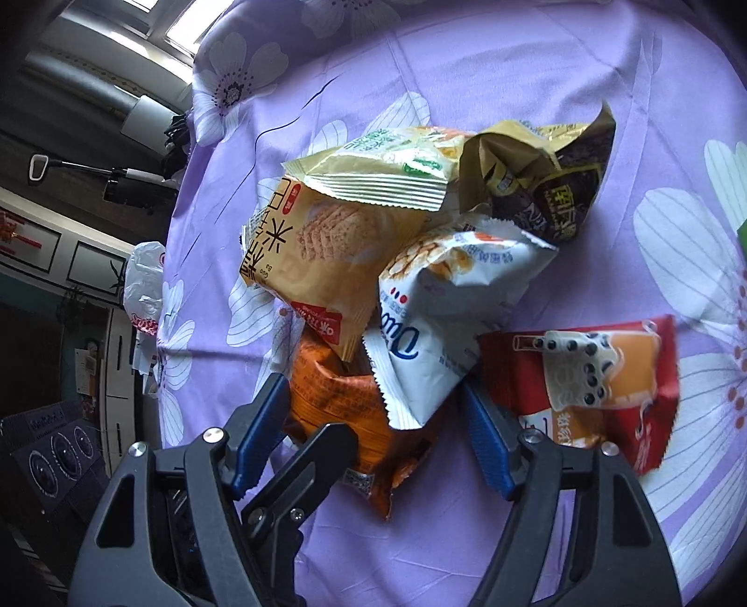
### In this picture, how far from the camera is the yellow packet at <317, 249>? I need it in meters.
0.120 m

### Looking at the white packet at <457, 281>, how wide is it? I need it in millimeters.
40 mm

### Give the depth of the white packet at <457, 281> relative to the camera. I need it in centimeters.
8.2 cm

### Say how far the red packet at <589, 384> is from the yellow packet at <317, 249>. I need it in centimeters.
11.7 cm

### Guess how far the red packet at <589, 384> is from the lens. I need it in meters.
0.069 m

